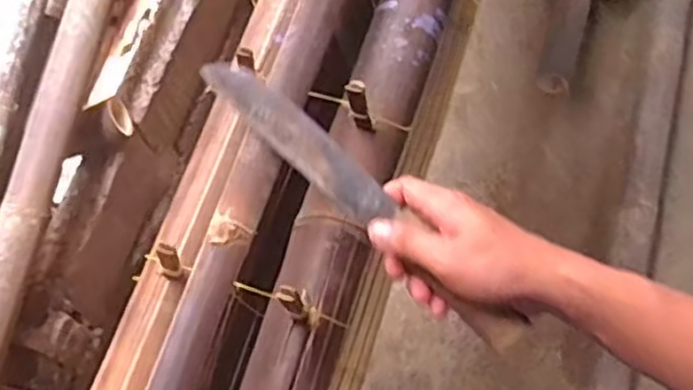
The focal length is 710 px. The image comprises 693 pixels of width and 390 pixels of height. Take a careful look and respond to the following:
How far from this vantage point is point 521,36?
177.1cm

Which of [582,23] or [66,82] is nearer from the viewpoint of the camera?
[66,82]

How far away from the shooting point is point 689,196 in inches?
61.42

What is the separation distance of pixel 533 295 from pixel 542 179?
4.187 feet

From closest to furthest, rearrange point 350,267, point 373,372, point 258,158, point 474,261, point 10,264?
point 474,261 < point 258,158 < point 350,267 < point 10,264 < point 373,372

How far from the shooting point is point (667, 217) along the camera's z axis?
60.20 inches

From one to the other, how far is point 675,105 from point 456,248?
4.471 feet

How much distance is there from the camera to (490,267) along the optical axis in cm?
46.6

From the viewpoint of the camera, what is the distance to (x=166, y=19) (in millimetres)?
1444

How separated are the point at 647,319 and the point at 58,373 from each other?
1120 mm

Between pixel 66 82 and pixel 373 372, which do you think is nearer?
pixel 66 82

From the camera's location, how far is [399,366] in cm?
153.0

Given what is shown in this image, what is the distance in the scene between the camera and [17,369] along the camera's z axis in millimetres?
1213

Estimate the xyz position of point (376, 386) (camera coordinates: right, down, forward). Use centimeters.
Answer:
(6.4, 41.1, 152.6)

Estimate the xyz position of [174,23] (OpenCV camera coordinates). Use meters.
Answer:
(-0.346, -0.345, 1.432)

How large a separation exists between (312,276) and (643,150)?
1.176 metres

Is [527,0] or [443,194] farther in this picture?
[527,0]

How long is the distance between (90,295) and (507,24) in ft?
3.801

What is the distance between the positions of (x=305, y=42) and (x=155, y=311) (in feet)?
0.856

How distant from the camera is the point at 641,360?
17.84 inches

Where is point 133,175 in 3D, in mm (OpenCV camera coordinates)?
(-409, -37, 1366)

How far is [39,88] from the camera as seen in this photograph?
1.152 meters

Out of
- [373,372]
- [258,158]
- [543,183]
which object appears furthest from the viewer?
[543,183]
